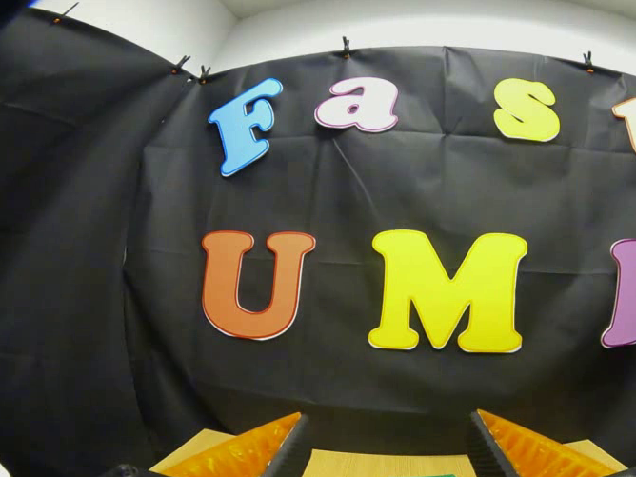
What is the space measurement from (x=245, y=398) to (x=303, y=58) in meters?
1.029

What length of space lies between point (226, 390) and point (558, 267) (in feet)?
2.810

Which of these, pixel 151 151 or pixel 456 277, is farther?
pixel 151 151

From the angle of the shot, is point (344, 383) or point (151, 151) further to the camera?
point (151, 151)

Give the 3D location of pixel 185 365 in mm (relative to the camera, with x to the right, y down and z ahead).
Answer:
(-364, 342, 675)

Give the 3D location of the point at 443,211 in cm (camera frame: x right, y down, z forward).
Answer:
(25.5, -6.8, 59.3)

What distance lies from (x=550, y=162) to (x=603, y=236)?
0.241 metres

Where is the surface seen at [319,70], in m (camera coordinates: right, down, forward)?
(-0.030, -0.525, 0.730)

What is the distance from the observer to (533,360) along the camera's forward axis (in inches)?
19.41

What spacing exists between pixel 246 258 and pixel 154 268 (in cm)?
25.7

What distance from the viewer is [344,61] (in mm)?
718

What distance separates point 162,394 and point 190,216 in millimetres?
530

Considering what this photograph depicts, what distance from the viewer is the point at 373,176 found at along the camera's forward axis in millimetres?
644

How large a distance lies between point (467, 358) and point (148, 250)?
2.665 ft

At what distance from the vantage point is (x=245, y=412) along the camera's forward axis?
631mm

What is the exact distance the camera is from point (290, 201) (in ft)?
2.228

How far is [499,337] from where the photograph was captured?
1.712 feet

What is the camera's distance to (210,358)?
0.666 metres

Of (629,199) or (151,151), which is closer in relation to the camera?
(629,199)

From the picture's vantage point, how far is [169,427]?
2.073ft

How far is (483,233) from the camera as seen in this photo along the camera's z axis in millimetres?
565
